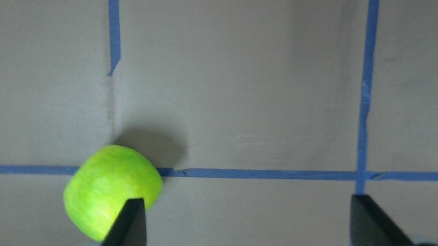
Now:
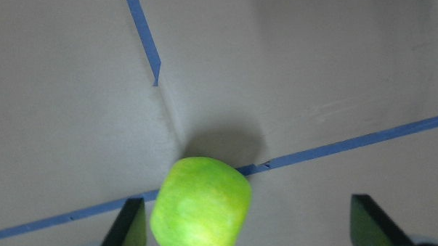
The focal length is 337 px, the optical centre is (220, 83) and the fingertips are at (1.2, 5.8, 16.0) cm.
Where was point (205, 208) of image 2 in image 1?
[116, 190]
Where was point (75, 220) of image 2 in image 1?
out of view
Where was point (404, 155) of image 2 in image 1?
[299, 196]
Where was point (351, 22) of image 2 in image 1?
[284, 75]
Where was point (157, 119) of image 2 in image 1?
[102, 105]
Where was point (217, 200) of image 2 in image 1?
[128, 186]
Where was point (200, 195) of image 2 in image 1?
[115, 178]
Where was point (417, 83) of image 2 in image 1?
[322, 140]
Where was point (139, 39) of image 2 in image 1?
[108, 32]
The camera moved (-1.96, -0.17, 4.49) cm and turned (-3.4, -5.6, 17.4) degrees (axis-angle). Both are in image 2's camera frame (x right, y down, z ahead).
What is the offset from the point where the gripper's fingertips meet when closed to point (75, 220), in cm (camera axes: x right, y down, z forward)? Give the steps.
Same point in image 1: out of view, so can't triangulate
Depth by eye ≈ 32.5 cm
Right of the camera = (x − centre x) × depth / focal length = (75 − 220) × 32.5 / 337 = -14.0 cm
Down from the camera = (y − centre y) × depth / focal length = (220 − 83) × 32.5 / 337 = 13.2 cm
From the fingertips = (right, down, depth) − fingertips = (-14.0, 13.2, 32.5) − (1.2, 5.8, 16.0) = (-15.2, 7.4, 16.5) cm
Between the fingers? no
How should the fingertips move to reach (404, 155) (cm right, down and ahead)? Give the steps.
Same point in image 1: (299, 196)
Lens distortion: small
With the camera's turn undone = (299, 196) rotated by (3.4, 5.6, -17.4) degrees = (361, 144)
Disparity in x = 361 − 404 = -43 px
Pixels from centre = 361 − 220 = 141 px
Depth = (focal length × move right − pixels from centre × move ahead) / disparity = (337 × (-1.96) − 141 × 4.49) / (-43) = (-660.52 − 633.09) / (-43) = -1293.61 / (-43) = 30.1 cm
Right of the camera = (x − centre x) × depth / focal length = (404 − 220) × 30.1 / 337 = 16.4 cm
Down from the camera = (y − centre y) × depth / focal length = (155 − 83) × 30.1 / 337 = 6.4 cm
From the fingertips = (right, down, depth) − fingertips = (16.4, 6.4, 30.1) − (1.2, 5.8, 16.0) = (15.2, 0.6, 14.1) cm
Between the fingers? no
